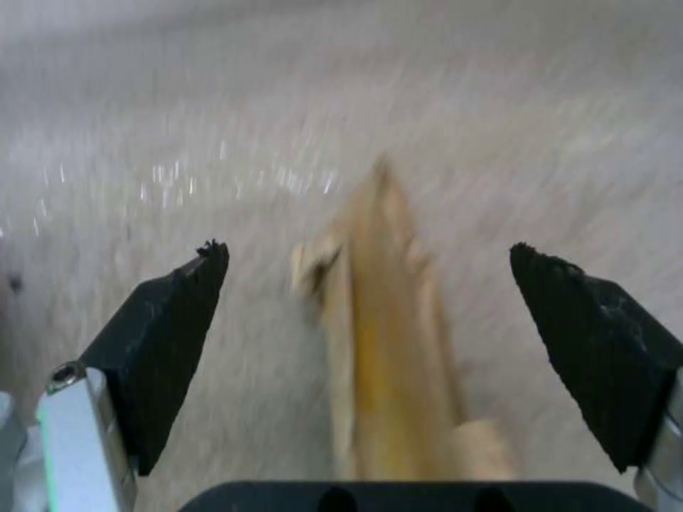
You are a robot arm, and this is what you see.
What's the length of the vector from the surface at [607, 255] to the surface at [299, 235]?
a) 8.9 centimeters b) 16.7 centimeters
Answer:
b)
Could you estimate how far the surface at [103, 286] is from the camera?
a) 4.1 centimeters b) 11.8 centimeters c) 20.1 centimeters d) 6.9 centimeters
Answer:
c)
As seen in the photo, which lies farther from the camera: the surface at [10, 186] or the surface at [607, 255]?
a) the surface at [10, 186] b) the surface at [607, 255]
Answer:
a)
